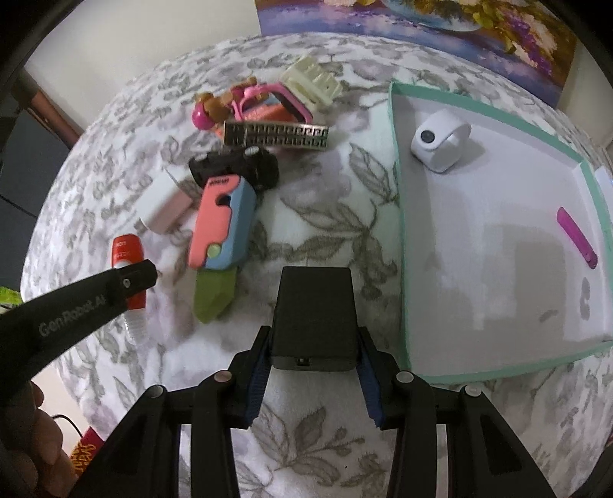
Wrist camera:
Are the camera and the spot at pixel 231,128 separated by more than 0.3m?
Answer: No.
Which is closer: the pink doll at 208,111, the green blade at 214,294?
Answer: Weighing the pink doll at 208,111 against the green blade at 214,294 for camera distance, the nearer is the green blade.
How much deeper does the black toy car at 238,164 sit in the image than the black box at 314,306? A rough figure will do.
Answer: Compared with the black box at 314,306, the black toy car at 238,164 is farther from the lens by 0.04m.
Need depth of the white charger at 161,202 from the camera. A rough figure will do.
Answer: The depth at the white charger at 161,202 is 0.15m.
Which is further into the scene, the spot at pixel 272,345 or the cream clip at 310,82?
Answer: Checking the spot at pixel 272,345 against the cream clip at 310,82, the farther from the camera turns out to be the cream clip at 310,82.
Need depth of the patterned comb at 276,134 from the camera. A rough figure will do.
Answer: Measured from the camera, the patterned comb at 276,134 is 0.15m away.
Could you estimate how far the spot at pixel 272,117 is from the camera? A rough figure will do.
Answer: The spot at pixel 272,117 has a depth from the camera of 0.17m.
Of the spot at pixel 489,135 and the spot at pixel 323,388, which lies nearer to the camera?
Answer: Between the spot at pixel 489,135 and the spot at pixel 323,388, the one more in the foreground is the spot at pixel 323,388.
